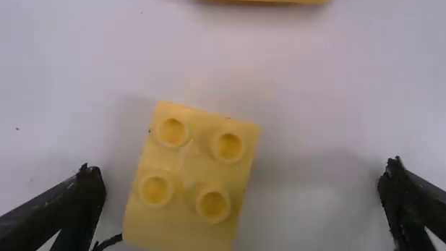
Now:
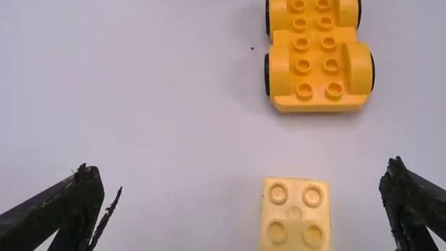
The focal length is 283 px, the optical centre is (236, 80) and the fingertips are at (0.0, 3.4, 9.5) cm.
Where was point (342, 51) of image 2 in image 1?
out of view
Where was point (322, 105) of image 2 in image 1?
out of view
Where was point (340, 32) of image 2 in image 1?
out of view
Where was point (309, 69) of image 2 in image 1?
out of view
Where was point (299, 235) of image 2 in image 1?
[191, 201]
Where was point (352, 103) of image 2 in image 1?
out of view
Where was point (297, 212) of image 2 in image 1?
[195, 166]
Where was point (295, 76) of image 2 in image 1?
out of view
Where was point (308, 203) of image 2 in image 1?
[215, 156]
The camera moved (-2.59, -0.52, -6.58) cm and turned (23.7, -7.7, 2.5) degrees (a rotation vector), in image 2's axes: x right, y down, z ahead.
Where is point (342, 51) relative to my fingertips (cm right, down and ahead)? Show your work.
In image 1: out of view, so can't triangulate
Depth by eye ≈ 16.5 cm
Right of the camera = (x − centre x) × depth / focal length = (342 − 236) × 16.5 / 283 = 6.2 cm
Down from the camera = (y − centre y) × depth / focal length = (51 − 80) × 16.5 / 283 = -1.7 cm
From the fingertips = (right, down, depth) − fingertips = (6.2, -1.7, 16.5) − (0.0, 3.4, 9.5) = (6.2, -5.1, 7.0) cm
Would closing now pinch that exact spot? no
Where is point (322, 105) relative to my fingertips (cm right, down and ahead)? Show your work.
In image 1: out of view, so can't triangulate
Depth by eye ≈ 15.7 cm
Right of the camera = (x − centre x) × depth / focal length = (322 − 236) × 15.7 / 283 = 4.8 cm
Down from the camera = (y − centre y) × depth / focal length = (105 − 80) × 15.7 / 283 = 1.4 cm
From the fingertips = (right, down, depth) − fingertips = (4.8, 1.4, 15.7) − (0.0, 3.4, 9.5) = (4.8, -2.0, 6.2) cm
Would closing now pinch that exact spot? no
